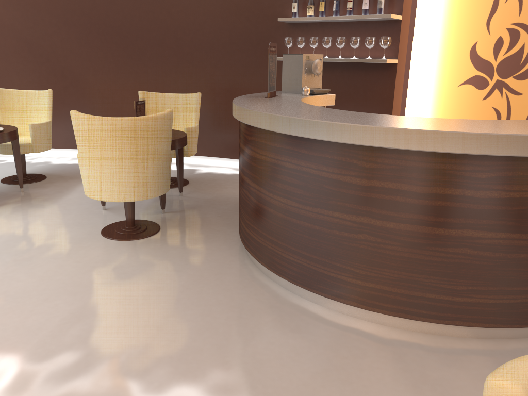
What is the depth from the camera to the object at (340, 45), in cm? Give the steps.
Edges: (342, 36), (338, 58)
True span parallel to the image plane ≈ 24.0 cm
Span in pixels = √((342 - 338)² + (58 - 36)²) = 22 px
Focal length ≈ 460 px
Depth = focal length × true span / span in pixels = 460 × 24.0 / 22 = 501.8 cm
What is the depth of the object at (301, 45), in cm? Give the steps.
Edges: (300, 36), (300, 53)
True span parallel to the image plane ≈ 19.2 cm
Span in pixels = 53 - 36 = 17 px
Depth = focal length × true span / span in pixels = 460 × 19.2 / 17 = 519.5 cm
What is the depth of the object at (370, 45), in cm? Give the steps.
Edges: (370, 36), (367, 58)
True span parallel to the image plane ≈ 23.8 cm
Span in pixels = √((370 - 367)² + (58 - 36)²) = 22 px
Depth = focal length × true span / span in pixels = 460 × 23.8 / 22 = 497.6 cm
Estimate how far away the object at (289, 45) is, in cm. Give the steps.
Edges: (288, 36), (288, 53)
True span parallel to the image plane ≈ 19.3 cm
Span in pixels = 53 - 36 = 17 px
Depth = focal length × true span / span in pixels = 460 × 19.3 / 17 = 522.2 cm
